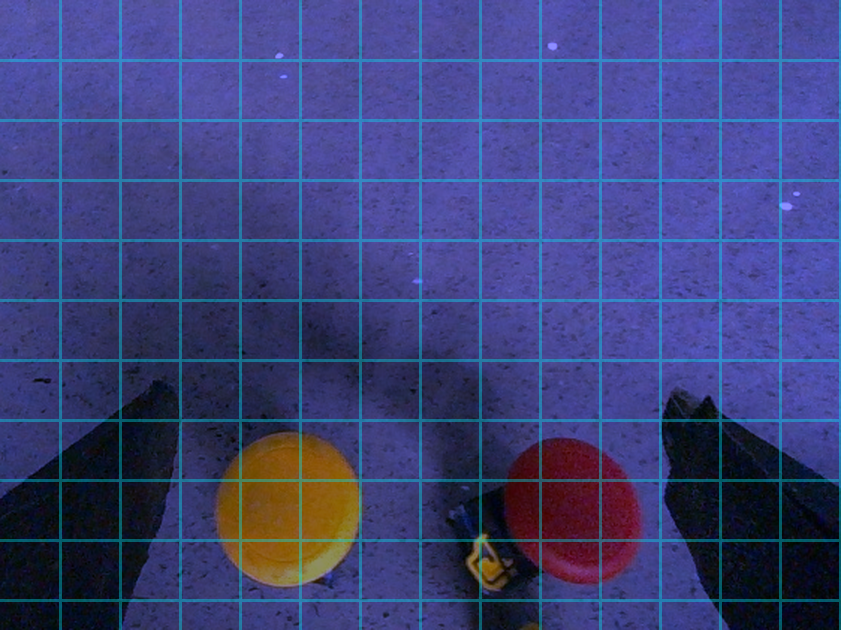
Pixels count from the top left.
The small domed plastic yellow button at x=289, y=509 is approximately 37 millimetres in width.
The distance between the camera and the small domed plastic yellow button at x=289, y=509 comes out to 147 millimetres.
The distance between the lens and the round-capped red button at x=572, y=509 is 157 millimetres.
